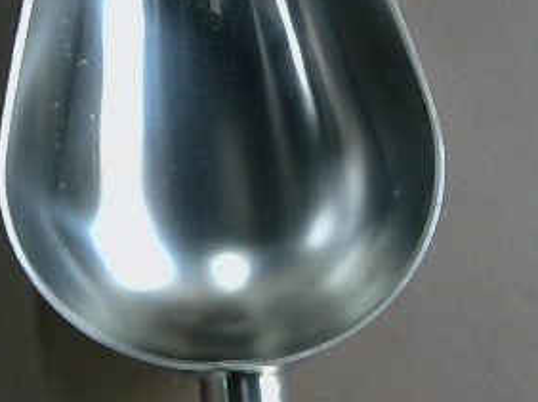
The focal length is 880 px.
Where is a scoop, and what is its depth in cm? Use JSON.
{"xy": [220, 145], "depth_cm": 21.5}
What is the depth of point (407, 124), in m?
0.203
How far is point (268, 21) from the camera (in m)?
0.219
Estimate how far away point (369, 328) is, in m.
0.226
